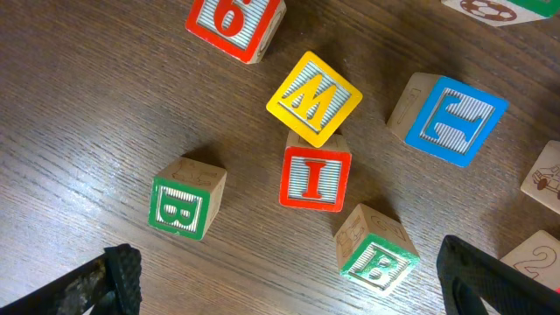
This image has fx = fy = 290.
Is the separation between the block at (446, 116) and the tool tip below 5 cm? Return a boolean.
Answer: false
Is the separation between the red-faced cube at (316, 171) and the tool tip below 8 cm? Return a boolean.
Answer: true
